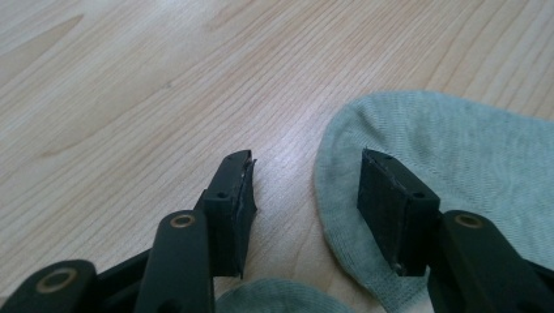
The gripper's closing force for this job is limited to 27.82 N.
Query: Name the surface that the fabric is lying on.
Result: A light wood-grain surface.
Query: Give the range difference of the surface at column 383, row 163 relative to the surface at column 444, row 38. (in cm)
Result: -5.7
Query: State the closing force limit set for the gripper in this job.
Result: The closing force limit is 27.82 N.
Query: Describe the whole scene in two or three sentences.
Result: Two black gripper fingers reach in from the bottom of the view over a pale wood-grain surface. Grey-green knit fabric with a rounded end, resembling a sock, lies beneath the right finger. Another rounded piece of similar fabric shows at the bottom edge between the fingers.
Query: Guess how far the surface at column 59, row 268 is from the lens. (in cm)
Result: 5.5
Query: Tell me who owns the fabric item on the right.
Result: Can't tell from the photo.
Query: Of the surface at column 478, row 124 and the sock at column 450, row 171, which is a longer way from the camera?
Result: surface at column 478, row 124
